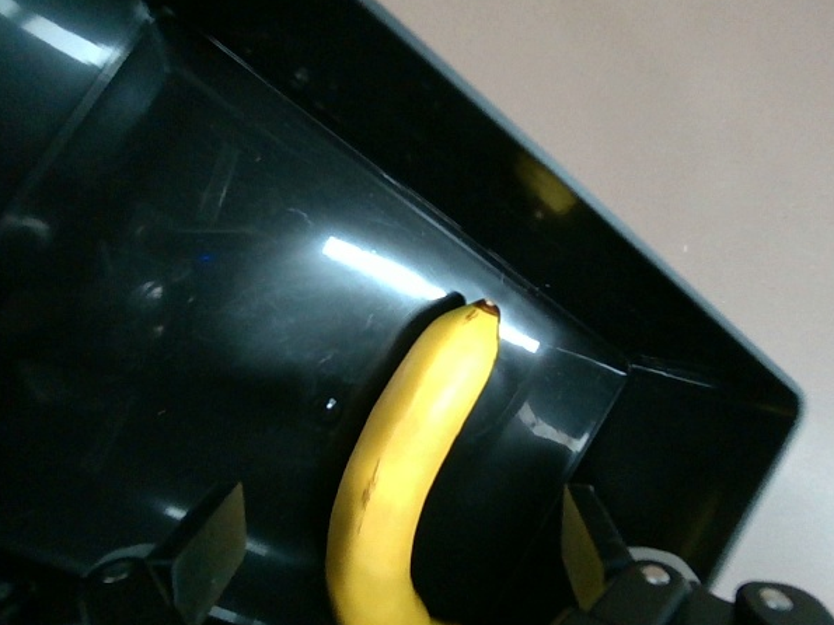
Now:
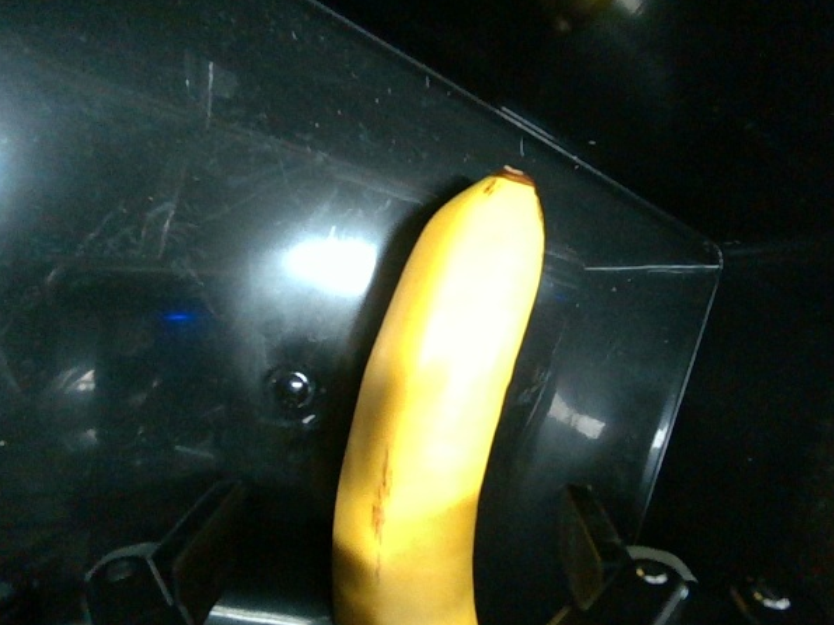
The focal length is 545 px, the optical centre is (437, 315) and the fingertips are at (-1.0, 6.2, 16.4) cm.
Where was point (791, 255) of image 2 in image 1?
[671, 378]
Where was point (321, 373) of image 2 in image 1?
[346, 400]
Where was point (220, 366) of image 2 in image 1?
[286, 390]
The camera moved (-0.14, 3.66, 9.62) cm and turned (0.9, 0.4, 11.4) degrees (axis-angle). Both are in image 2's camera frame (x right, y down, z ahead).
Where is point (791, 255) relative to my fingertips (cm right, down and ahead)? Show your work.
Match in image 1: (671, 378)
Lens distortion: small
With the camera's turn undone = (671, 378) rotated by (-0.9, -0.4, -11.4) degrees = (675, 339)
Parallax in x = 675 - 791 = -116 px
Pixels from centre = 675 - 437 = 238 px
Depth = (focal length · move right - pixels from centre · move ahead) / parallax = (545 · (-0.14) - 238 · 9.62) / (-116) = (-76.3 - 2289.56) / (-116) = -2365.86 / (-116) = 20.4 cm
Right of the camera ≈ 13.4 cm
Down from the camera ≈ -2.3 cm
Offset = (right, down, depth) - fingertips = (13.4, -2.3, 20.4) - (-1.0, 6.2, 16.4) = (14.4, -8.5, 4.0) cm
If I closed now, would that point be between the fingertips? no
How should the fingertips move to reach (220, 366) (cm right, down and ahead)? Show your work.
Match in image 1: (286, 390)
Lens distortion: small
With the camera's turn undone = (286, 390) rotated by (-0.9, -0.4, -11.4) degrees = (300, 428)
Parallax in x = 300 - 220 = 80 px
Pixels from centre = 300 - 437 = -137 px
Depth = (focal length · move right - pixels from centre · move ahead) / parallax = (545 · (-0.14) - (-137) · 9.62) / 80 = (-76.3 - (-1317.94)) / 80 = 1241.64 / 80 = 15.5 cm
Right of the camera = (x - centre x) · depth / focal length = (220 - 437) · 15.5 / 545 = -6.2 cm
Down from the camera = (y - centre y) · depth / focal length = (366 - 315) · 15.5 / 545 = 1.5 cm
Offset = (right, down, depth) - fingertips = (-6.2, 1.5, 15.5) - (-1.0, 6.2, 16.4) = (-5.2, -4.7, -0.9) cm
If I closed now, would that point be between the fingertips? no
